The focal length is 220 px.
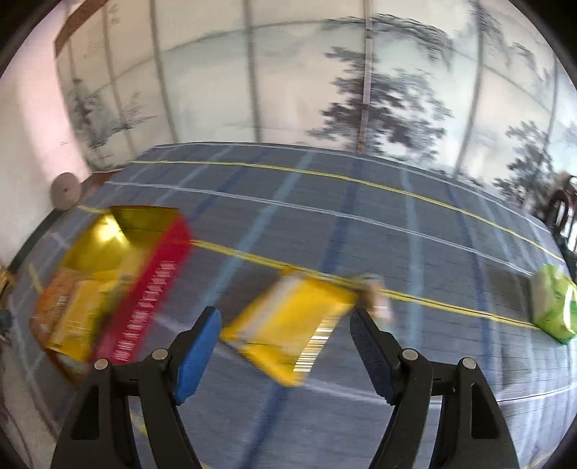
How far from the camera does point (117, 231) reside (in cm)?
29.4

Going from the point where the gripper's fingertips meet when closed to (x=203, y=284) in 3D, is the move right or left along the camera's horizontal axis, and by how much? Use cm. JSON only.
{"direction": "left", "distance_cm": 8.9}

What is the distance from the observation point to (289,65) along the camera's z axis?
2.182 feet

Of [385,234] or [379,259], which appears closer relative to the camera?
[379,259]

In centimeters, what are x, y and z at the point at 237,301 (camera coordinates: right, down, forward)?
(-4.6, 5.1, 21.4)

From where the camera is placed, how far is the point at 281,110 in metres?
0.839

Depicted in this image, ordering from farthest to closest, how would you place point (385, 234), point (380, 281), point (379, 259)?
point (385, 234)
point (379, 259)
point (380, 281)

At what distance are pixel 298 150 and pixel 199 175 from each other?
22.3cm

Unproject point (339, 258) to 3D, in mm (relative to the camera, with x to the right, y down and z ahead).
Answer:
(63, 10, 247)

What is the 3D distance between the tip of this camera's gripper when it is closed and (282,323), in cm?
5.4

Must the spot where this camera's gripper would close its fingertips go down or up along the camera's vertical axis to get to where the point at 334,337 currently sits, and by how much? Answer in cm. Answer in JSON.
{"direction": "down", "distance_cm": 4.2}

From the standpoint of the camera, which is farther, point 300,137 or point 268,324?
point 300,137

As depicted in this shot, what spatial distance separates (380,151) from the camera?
813 millimetres

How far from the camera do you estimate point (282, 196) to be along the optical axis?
0.336 meters

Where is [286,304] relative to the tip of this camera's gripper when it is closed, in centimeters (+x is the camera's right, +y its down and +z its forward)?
(0.0, 1.0, 5.6)

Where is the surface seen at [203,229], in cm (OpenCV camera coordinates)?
(-11.0, -2.7, 29.0)

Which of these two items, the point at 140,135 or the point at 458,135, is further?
the point at 140,135

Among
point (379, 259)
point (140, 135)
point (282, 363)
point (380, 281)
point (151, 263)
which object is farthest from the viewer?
point (140, 135)

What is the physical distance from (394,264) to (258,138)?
37.95 inches

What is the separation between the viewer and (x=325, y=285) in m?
0.204

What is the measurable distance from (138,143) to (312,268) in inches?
60.08

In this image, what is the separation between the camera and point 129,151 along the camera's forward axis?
1.187m

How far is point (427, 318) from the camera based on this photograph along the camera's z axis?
18.6 cm

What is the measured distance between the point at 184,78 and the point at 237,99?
31.7 centimetres

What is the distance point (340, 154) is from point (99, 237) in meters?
0.491

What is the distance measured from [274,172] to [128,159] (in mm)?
1521

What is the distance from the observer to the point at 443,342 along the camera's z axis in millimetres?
165
